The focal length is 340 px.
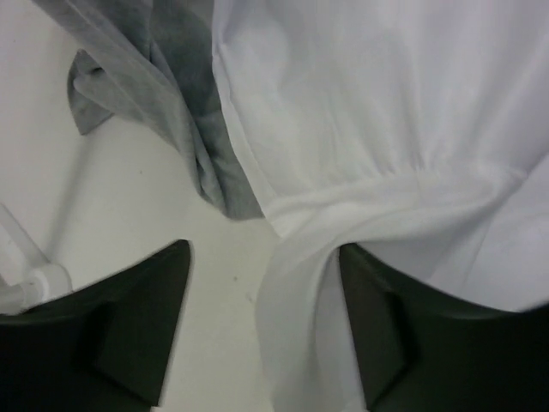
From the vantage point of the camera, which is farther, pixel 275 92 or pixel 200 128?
pixel 200 128

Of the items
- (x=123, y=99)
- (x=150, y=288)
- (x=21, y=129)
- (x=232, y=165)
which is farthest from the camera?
(x=21, y=129)

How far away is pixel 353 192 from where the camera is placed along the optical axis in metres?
0.186

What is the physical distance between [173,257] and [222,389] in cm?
23.9

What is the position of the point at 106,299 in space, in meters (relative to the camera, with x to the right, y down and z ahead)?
(-0.042, 0.022, 0.082)

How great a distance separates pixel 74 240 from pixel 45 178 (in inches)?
3.78

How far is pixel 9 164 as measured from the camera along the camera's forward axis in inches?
18.24

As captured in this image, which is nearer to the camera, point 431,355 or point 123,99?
point 431,355

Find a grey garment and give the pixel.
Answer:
(181, 77)

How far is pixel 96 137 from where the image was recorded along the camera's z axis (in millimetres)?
377

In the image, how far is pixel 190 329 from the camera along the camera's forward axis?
0.328 m

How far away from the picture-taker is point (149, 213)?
34.5 cm

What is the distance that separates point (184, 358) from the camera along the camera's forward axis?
334mm

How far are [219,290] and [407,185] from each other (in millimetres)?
202

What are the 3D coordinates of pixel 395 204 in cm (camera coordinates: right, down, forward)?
(6.1, -0.3, 17.1)

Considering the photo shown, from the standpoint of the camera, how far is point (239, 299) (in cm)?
29.9

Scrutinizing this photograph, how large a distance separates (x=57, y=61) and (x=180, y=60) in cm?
21.6

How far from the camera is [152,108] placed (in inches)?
9.95

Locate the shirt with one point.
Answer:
(386, 112)
